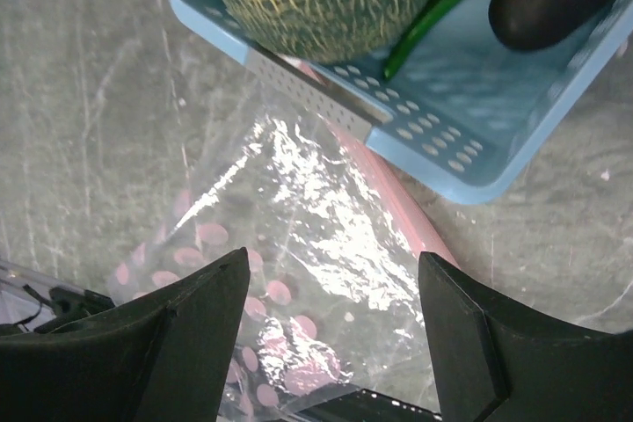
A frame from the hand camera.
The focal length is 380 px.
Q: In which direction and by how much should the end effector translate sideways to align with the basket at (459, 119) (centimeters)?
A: right 7.5
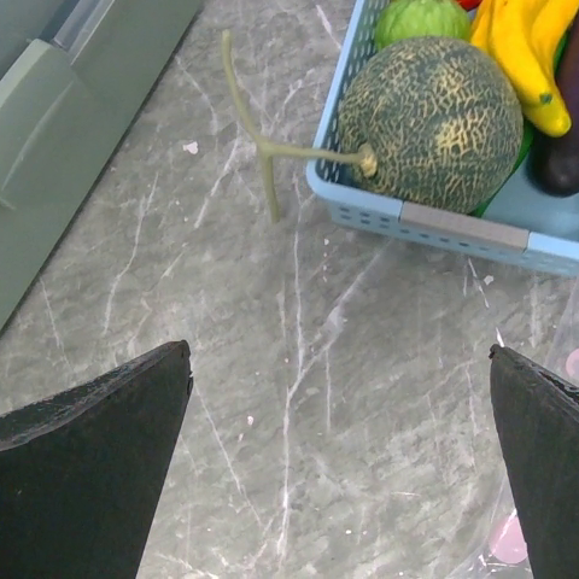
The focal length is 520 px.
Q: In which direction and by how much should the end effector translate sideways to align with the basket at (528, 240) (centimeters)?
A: right 10.6
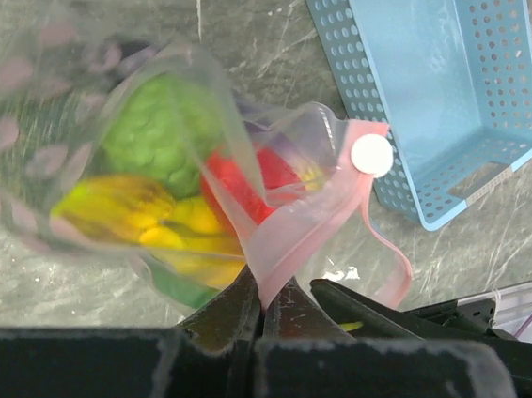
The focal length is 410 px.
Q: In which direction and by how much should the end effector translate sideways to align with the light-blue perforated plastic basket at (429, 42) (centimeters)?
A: right 16.9
